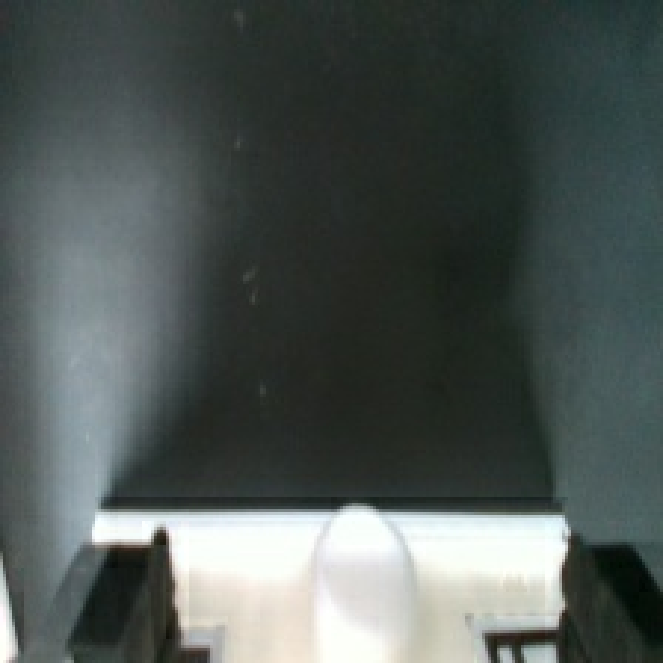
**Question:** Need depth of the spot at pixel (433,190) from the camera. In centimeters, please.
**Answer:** 10

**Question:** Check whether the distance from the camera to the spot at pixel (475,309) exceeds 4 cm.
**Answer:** Yes

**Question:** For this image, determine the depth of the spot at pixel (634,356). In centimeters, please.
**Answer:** 11

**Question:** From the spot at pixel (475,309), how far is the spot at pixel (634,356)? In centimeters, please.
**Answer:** 4

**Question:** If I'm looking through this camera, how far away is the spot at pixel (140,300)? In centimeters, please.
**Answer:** 10

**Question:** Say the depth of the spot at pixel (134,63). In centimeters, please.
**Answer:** 8

